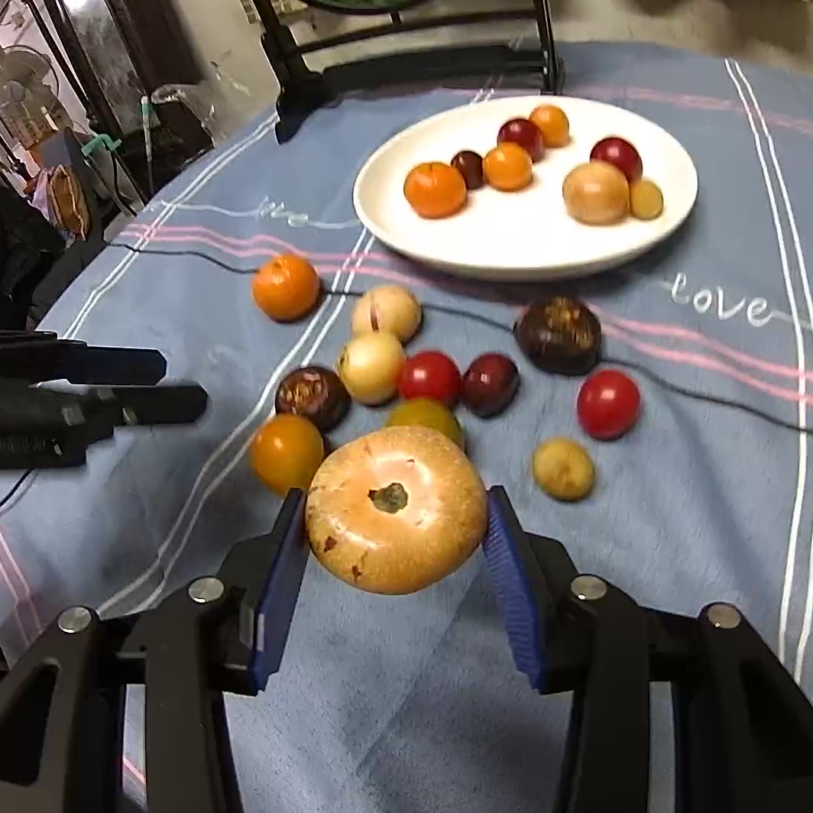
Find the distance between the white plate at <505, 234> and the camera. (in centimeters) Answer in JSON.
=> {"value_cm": 30.3}
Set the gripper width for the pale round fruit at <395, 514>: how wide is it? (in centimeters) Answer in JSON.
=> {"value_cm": 4.5}
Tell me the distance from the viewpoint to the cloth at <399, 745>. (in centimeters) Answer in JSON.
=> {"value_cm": 14.9}
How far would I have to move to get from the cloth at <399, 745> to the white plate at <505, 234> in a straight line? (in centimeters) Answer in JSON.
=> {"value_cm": 30.0}
